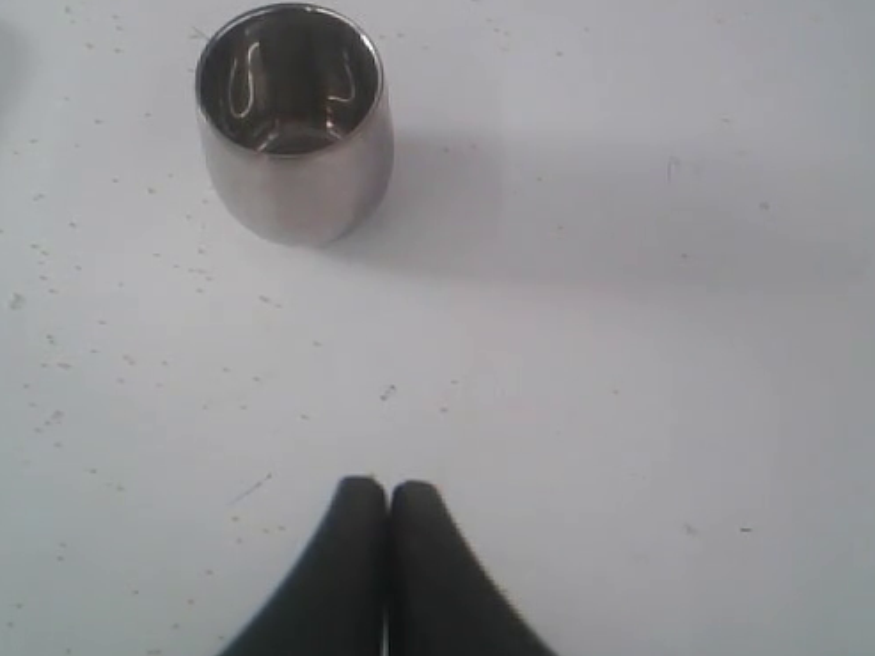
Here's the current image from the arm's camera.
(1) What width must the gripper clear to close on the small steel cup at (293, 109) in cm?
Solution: 6.6 centimetres
